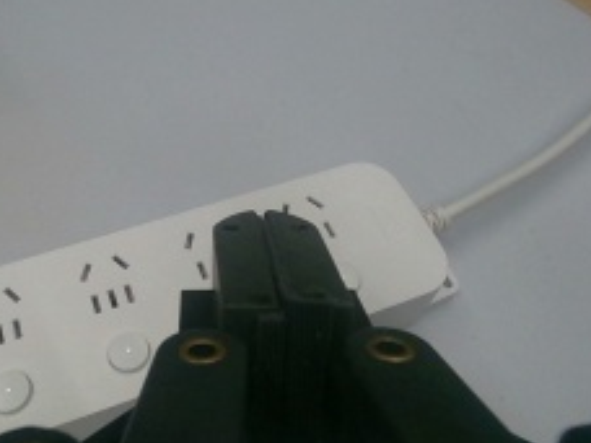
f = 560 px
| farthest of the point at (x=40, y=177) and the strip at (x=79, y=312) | the point at (x=40, y=177) |
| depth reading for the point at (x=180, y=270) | 0.210 m |
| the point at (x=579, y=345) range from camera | 0.256 m |
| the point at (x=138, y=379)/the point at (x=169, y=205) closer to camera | the point at (x=138, y=379) |
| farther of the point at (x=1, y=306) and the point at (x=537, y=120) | the point at (x=537, y=120) |
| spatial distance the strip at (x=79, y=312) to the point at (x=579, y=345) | 0.205 m |
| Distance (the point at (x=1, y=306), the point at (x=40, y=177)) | 0.090 m |
